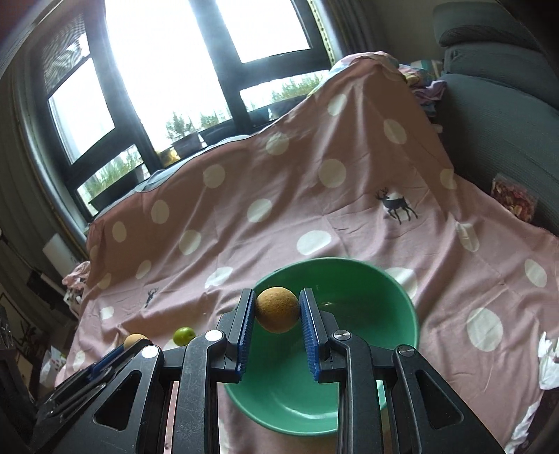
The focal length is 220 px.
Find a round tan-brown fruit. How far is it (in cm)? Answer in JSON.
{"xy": [277, 309], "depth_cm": 10.5}
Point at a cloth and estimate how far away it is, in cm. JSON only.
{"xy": [314, 210], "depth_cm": 48.5}
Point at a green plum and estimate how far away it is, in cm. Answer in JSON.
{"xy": [184, 336], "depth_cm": 30.1}
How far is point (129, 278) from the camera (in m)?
0.545
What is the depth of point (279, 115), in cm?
117.8
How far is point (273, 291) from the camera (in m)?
0.113
